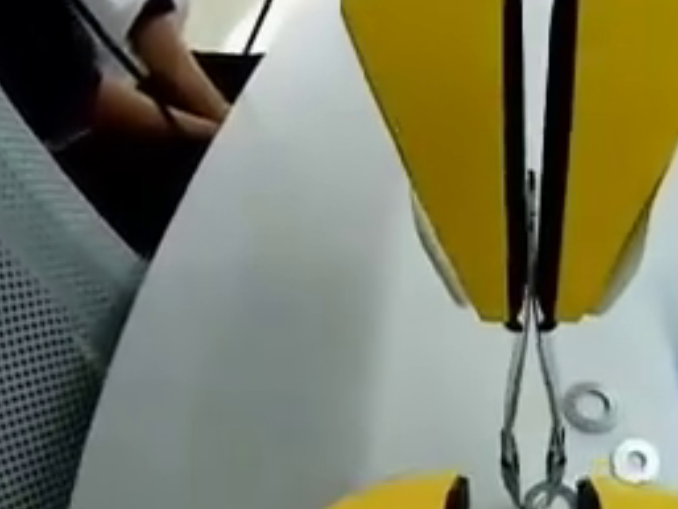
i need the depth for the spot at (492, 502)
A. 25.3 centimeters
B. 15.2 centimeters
B
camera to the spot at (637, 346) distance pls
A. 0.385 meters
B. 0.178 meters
B
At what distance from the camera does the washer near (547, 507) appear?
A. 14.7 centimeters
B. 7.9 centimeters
A
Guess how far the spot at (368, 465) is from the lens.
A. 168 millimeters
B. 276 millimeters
A
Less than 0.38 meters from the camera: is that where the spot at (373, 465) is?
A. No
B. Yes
B
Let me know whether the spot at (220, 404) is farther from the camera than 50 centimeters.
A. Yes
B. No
B
